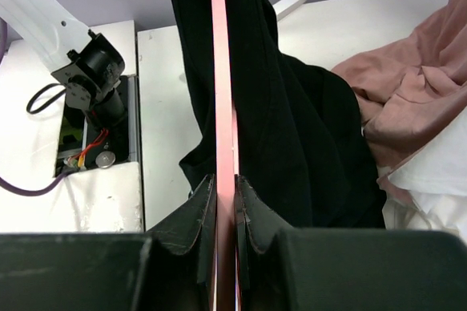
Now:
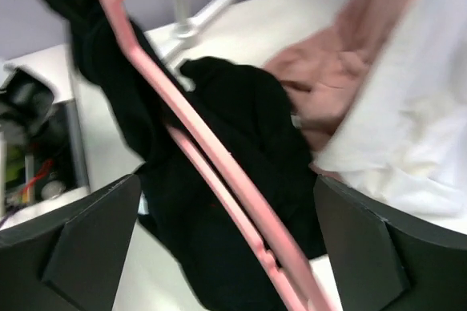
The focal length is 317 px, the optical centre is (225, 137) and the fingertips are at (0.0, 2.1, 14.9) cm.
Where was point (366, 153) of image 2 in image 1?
[453, 176]
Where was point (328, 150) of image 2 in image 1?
[406, 166]
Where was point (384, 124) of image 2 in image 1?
out of view
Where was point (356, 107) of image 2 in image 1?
[455, 124]
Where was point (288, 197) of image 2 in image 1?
[351, 209]
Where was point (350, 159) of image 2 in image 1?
[431, 180]
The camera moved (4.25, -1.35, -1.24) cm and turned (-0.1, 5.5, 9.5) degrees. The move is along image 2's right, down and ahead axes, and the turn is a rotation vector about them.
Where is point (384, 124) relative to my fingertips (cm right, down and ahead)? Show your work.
Same point in image 1: out of view, so can't triangulate
Depth by eye: about 29.7 cm
Right of the camera: about 15.1 cm
Down from the camera: about -1.2 cm
Offset = (right, down, depth) - fingertips = (15.1, -1.2, 29.7) - (0.0, 2.1, 14.9) = (15.1, -3.3, 14.8) cm
Between the fingers? no
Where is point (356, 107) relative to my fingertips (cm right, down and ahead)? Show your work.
Same point in image 1: (455, 124)
Lens distortion: small
With the camera's turn undone = (455, 124) rotated by (0.1, -5.5, -9.5) degrees = (407, 91)
Disparity in x = 407 - 356 = 51 px
Pixels from centre = 407 - 225 = 182 px
Depth = (focal length * move right - pixels from centre * move ahead) / disparity = (317 * 4.25 - 182 * (-1.24)) / 51 = (1347.25 - (-225.68)) / 51 = 1572.93 / 51 = 30.8 cm
Right of the camera = (x - centre x) * depth / focal length = (356 - 225) * 30.8 / 317 = 12.7 cm
Down from the camera = (y - centre y) * depth / focal length = (107 - 137) * 30.8 / 317 = -2.9 cm
Offset = (right, down, depth) - fingertips = (12.7, -2.9, 30.8) - (0.0, 2.1, 14.9) = (12.7, -5.0, 15.9) cm
Between the fingers? no
